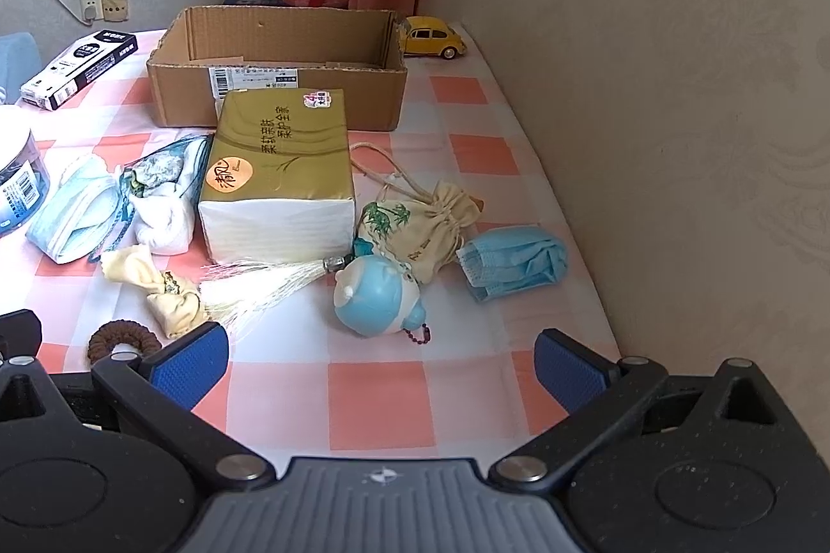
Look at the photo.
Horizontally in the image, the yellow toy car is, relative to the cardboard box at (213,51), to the right.
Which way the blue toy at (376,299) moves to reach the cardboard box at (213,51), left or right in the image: left.
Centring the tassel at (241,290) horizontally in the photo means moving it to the right.
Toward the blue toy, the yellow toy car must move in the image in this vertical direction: down.
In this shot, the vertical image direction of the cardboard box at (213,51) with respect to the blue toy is up.
